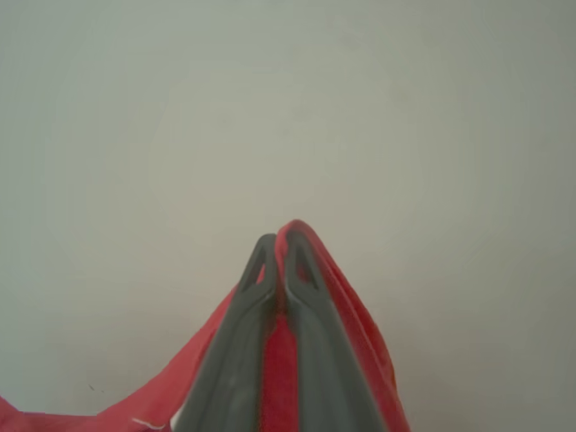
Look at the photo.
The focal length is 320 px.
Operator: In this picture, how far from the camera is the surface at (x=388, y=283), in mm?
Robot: 368
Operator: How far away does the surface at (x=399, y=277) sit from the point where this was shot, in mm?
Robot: 363
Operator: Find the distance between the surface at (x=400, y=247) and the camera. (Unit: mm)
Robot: 364
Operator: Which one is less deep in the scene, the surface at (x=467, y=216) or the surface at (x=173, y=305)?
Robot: surface at (x=467, y=216)
